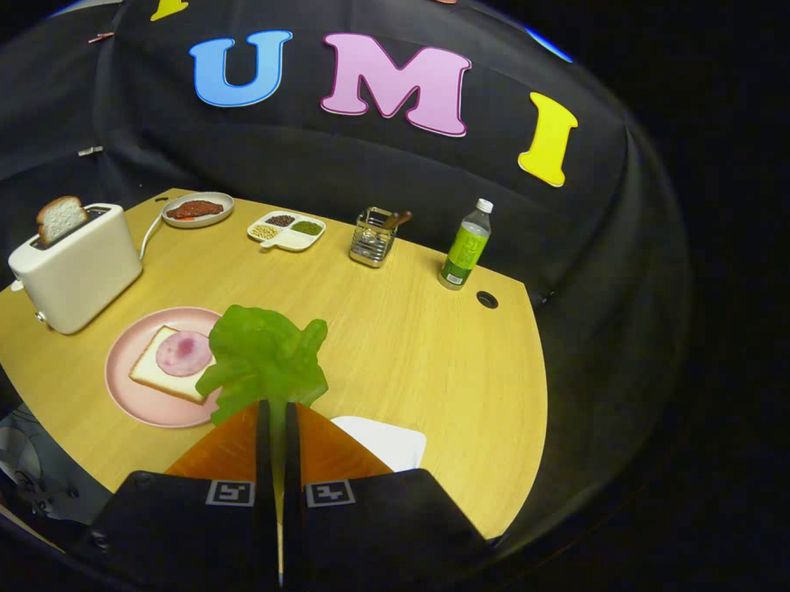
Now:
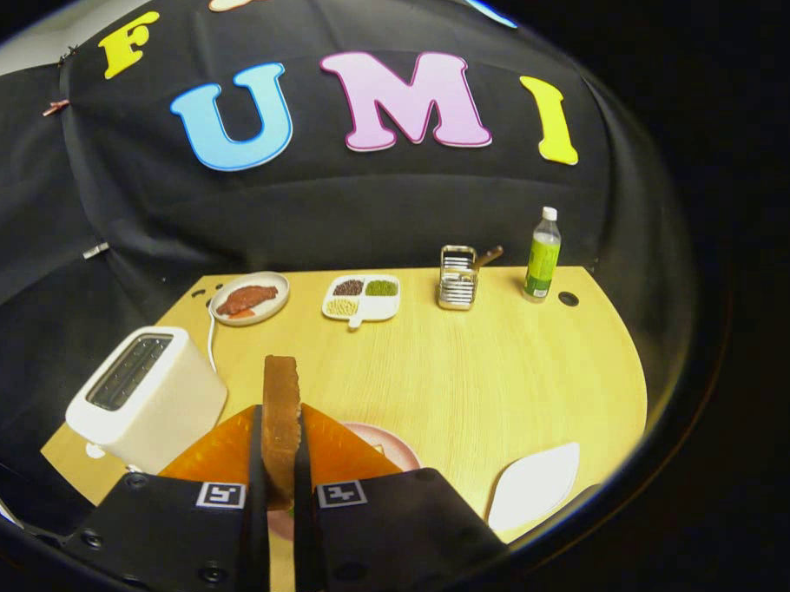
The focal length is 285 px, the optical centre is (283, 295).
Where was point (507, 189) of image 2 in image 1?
[465, 179]
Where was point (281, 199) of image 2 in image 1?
[254, 137]
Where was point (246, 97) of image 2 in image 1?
[251, 53]
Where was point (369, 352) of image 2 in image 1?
[267, 270]
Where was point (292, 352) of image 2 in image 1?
[205, 255]
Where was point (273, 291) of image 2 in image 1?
[218, 208]
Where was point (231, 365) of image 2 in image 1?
[156, 255]
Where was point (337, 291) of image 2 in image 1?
[269, 220]
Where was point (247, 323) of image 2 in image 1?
[185, 226]
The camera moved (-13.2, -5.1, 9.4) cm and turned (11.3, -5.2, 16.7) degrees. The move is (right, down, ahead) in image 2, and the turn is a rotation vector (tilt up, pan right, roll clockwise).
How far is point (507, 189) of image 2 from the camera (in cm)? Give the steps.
Same point in image 1: (465, 179)
Lens distortion: too large to triangulate
Estimated depth ≈ 46.6 cm
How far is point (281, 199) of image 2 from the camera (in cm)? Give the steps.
Same point in image 1: (254, 137)
Lens distortion: too large to triangulate
Estimated depth ≈ 66.9 cm
